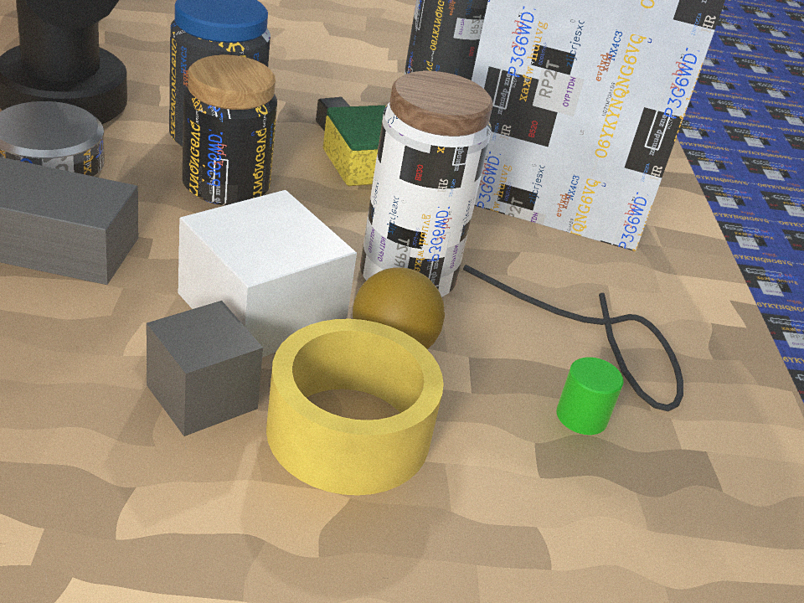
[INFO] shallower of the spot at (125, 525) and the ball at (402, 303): the spot at (125, 525)
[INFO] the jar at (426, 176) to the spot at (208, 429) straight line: 210 mm
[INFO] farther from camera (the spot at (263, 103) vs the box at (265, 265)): the spot at (263, 103)
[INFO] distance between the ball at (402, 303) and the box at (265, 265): 87 mm
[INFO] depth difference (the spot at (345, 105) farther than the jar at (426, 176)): 245 mm
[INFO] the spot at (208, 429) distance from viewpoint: 582 mm
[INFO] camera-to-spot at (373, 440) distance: 533 mm
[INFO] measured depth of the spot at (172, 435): 574 mm
